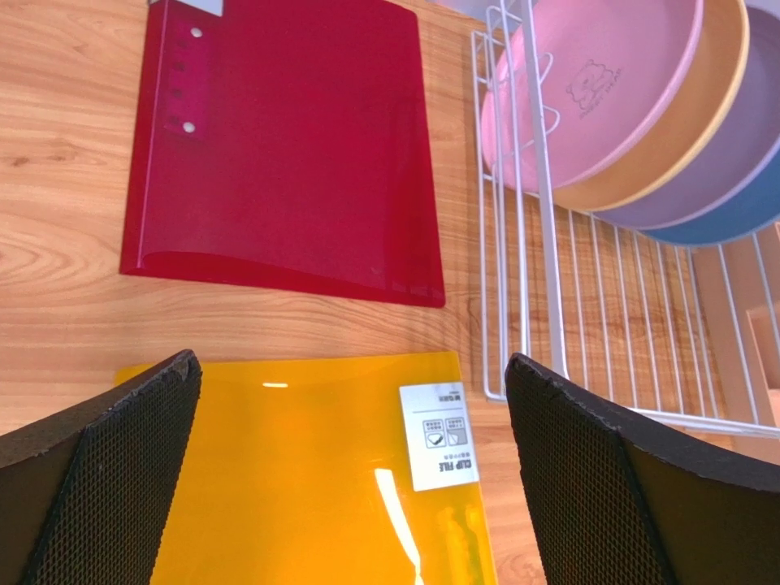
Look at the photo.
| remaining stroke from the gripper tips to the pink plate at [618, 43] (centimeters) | 33 |
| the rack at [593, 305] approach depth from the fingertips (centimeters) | 24 |
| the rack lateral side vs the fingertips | right |
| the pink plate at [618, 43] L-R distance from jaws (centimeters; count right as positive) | 20 |
